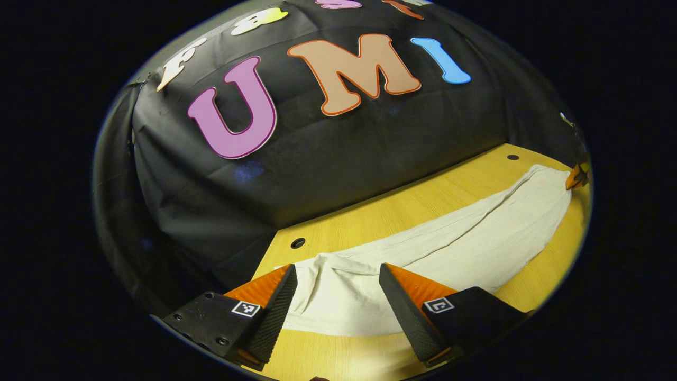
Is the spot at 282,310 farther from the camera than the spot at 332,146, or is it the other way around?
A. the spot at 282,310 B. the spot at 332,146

B.

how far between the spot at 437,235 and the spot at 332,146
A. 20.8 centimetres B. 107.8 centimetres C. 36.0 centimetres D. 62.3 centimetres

C.

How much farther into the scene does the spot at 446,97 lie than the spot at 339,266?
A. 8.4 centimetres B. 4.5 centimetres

A.

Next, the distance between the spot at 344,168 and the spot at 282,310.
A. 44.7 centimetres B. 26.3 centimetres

A.

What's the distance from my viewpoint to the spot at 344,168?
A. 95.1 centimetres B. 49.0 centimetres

B.

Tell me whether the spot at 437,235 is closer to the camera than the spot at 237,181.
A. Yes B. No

A.

